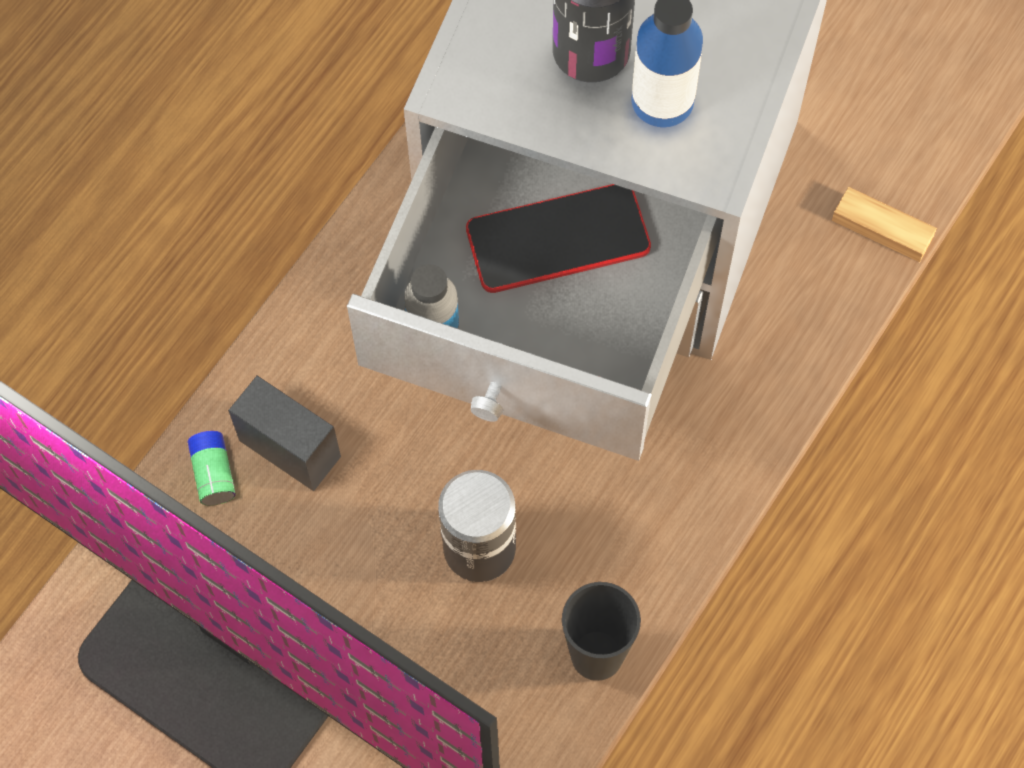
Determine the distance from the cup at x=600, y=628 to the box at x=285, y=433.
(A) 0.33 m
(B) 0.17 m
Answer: A
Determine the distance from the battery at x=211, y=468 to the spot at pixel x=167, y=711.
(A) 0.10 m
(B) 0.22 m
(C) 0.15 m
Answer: B
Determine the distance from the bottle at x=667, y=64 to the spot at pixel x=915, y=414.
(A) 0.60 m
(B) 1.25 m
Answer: B
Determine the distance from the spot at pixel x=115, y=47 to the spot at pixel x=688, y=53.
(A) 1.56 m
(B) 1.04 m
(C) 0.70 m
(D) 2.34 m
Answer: A
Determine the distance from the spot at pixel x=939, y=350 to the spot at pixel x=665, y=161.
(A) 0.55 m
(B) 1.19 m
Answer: B
